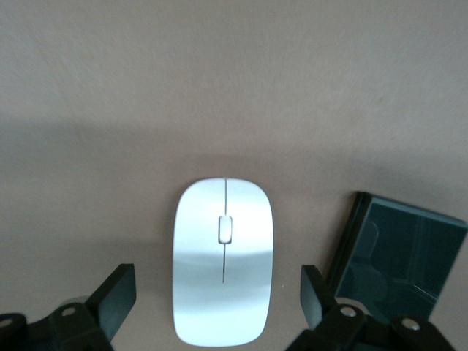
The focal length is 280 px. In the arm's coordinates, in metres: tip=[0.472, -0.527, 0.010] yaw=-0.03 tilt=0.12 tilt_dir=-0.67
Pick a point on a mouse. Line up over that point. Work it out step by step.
Mouse: pixel (223, 259)
Where the gripper would land: (218, 285)
Error right in the image ≈ 0.003 m
Error up in the image ≈ 0.020 m
Image right, in the arm's axes = (cos(yaw), sin(yaw)) = (cos(-0.03), sin(-0.03)) = (1.000, -0.030)
Image up, in the arm's axes = (-sin(yaw), cos(yaw)) = (0.030, 1.000)
Move = error right * image right + error up * image up = 0.003 * (1.000, -0.030) + 0.020 * (0.030, 1.000) = (0.004, 0.020) m
Goal = tip + move = (0.472, -0.527) + (0.004, 0.020) = (0.476, -0.507) m
Length of the move = sqrt(0.004^2 + 0.020^2) = 0.02040 m
Already lined up (within 0.02 m)? 0.02040 >= 0.02, so no
